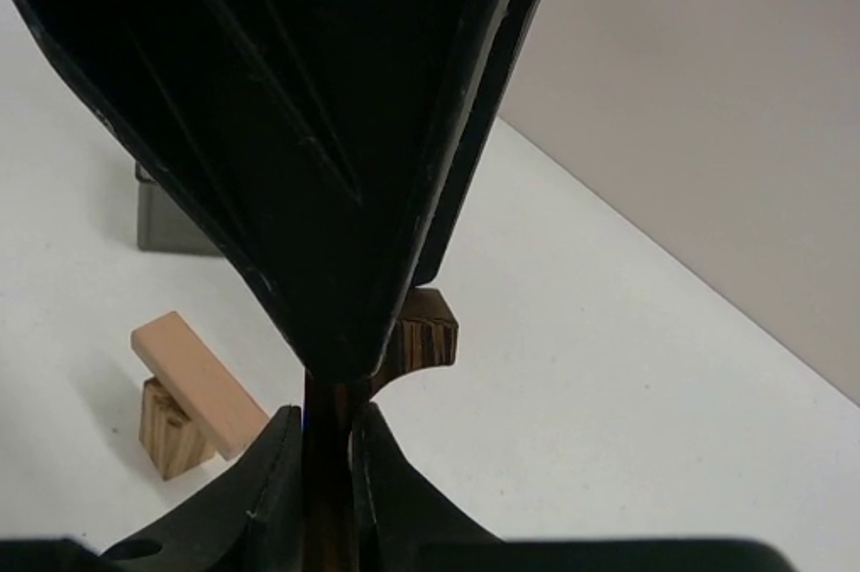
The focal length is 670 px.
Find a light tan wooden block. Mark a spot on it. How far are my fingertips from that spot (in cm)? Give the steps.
Where the fingertips would meet: at (331, 419), depth ≈ 14.9 cm
Light tan wooden block: at (173, 352), depth ≈ 30.9 cm
Ahead = object depth − fingertip depth = 30.9 − 14.9 = 16.0 cm
Right of the fingertips ≈ -7.9 cm
Down from the fingertips ≈ -1.0 cm
Total distance = √(ahead² + right² + down²) = √(16.0² + (-7.9)² + (-1.0)²) = 17.9 cm
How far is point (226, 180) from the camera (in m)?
0.105
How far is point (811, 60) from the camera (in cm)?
45.9
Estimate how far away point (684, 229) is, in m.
0.579
